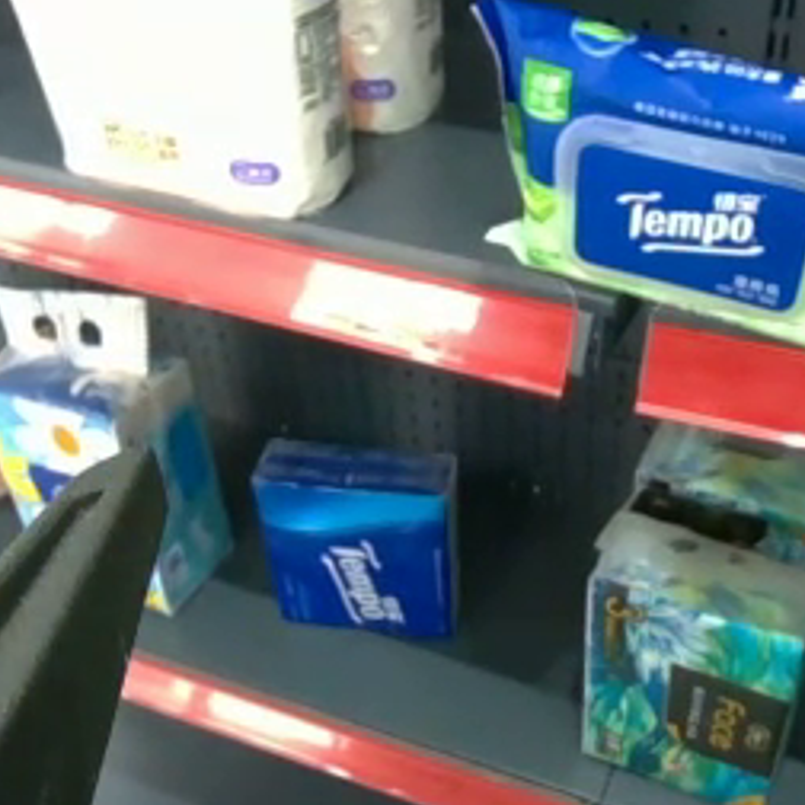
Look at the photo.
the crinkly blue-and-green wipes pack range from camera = 39.0 cm.
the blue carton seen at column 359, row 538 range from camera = 80.0 cm.
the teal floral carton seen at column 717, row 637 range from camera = 61.9 cm.
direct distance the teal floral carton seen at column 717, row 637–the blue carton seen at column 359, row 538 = 30.2 cm.
